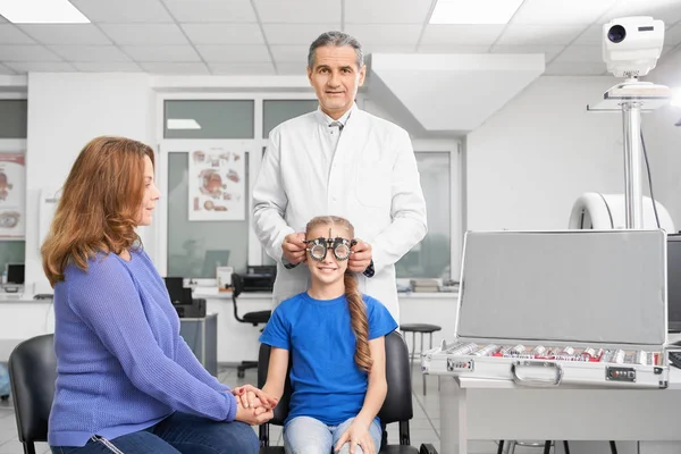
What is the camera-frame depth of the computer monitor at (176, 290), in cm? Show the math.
Edge pixels: (167, 289), (192, 289)
True span across the line of sight ~ 18.5 cm
Apparent span = 192 - 167 = 25 px
Focal length ~ 640 px
Depth = focal length * true span / apparent span = 640 * 18.5 / 25 = 473.6 cm
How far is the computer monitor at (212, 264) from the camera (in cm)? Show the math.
Edge pixels: (202, 263), (228, 263)
True span across the line of sight ~ 25.6 cm
Apparent span = 228 - 202 = 26 px
Depth = focal length * true span / apparent span = 640 * 25.6 / 26 = 630.2 cm
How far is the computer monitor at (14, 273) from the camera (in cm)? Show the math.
Edge pixels: (15, 263), (15, 284)
True span across the line of sight ~ 20.1 cm
Apparent span = 284 - 263 = 21 px
Depth = focal length * true span / apparent span = 640 * 20.1 / 21 = 612.6 cm
